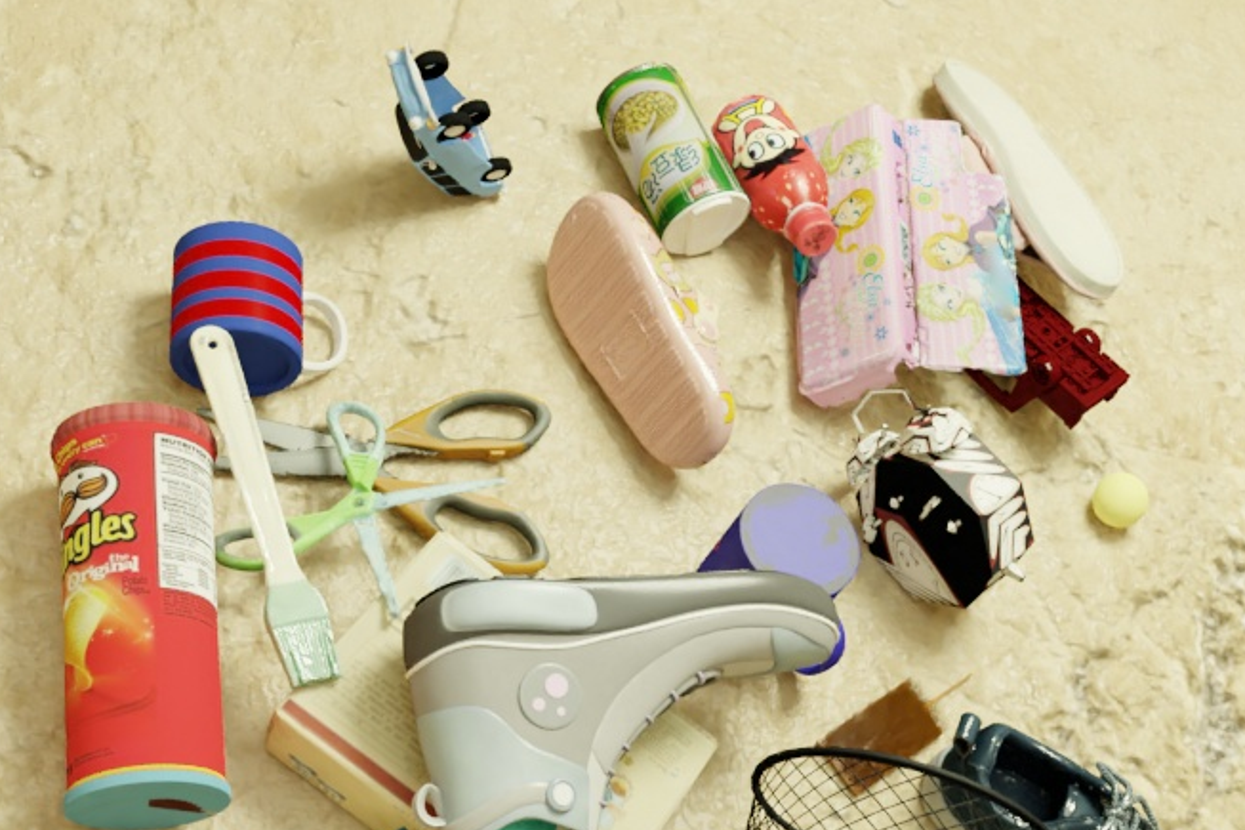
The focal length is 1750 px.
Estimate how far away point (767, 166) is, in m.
1.21
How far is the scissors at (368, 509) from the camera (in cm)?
100.9
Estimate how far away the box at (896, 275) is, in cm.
123.6
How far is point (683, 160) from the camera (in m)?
1.19
